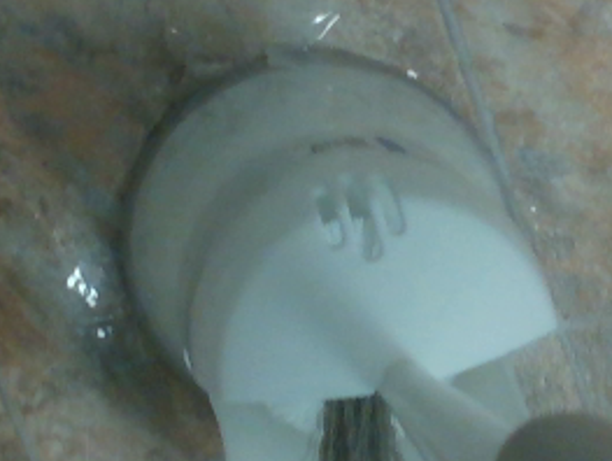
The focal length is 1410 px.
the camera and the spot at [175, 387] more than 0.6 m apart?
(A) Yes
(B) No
B

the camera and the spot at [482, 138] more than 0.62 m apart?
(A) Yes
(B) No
B

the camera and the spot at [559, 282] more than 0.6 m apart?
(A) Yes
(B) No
B

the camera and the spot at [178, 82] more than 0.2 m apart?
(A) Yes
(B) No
A

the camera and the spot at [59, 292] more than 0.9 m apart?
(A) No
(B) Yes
A

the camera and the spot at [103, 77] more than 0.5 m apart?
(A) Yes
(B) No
B

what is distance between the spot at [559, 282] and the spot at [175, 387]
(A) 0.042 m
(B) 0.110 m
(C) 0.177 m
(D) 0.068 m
B

